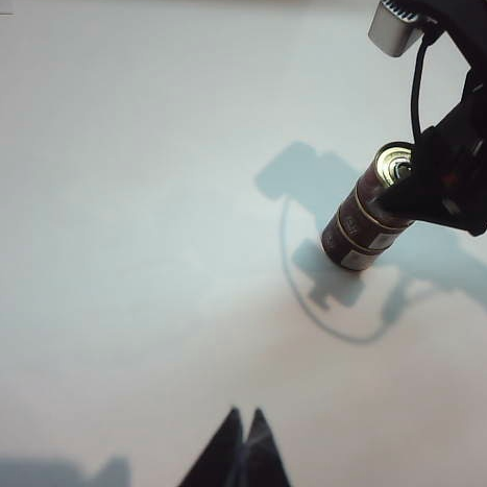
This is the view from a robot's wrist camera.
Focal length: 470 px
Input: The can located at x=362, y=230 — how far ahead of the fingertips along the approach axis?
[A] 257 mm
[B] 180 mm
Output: A
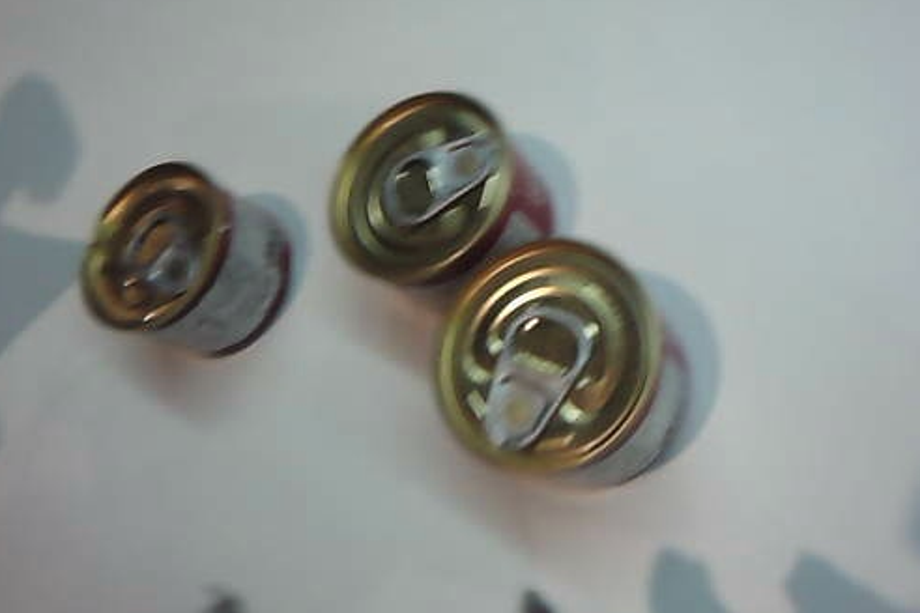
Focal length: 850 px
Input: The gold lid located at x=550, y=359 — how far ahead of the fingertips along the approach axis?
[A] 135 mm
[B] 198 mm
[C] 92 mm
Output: C
